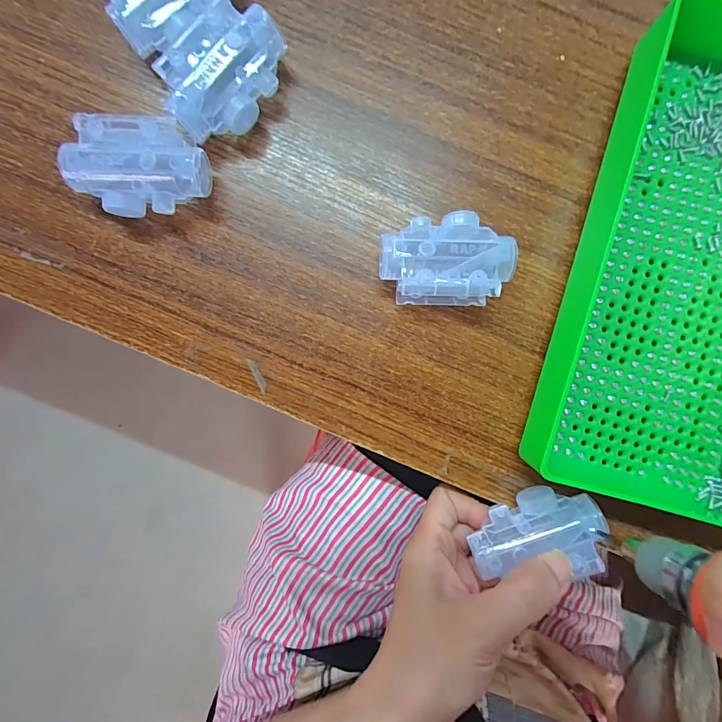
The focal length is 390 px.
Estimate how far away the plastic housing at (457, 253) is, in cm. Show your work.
Endpoints: (379, 259), (517, 259)
Actual size ~ 7.4 cm
Size in pixels = 517 - 379 = 138 px
Depth = focal length * actual size / size in pixels = 390 * 7.4 / 138 = 20.9 cm
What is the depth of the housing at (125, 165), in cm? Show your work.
Endpoints: (57, 163), (211, 170)
Actual size ~ 8.2 cm
Size in pixels = sqrt((211 - 57)**2 + (170 - 163)**2) = 154 px
Depth = focal length * actual size / size in pixels = 390 * 8.2 / 154 = 20.8 cm
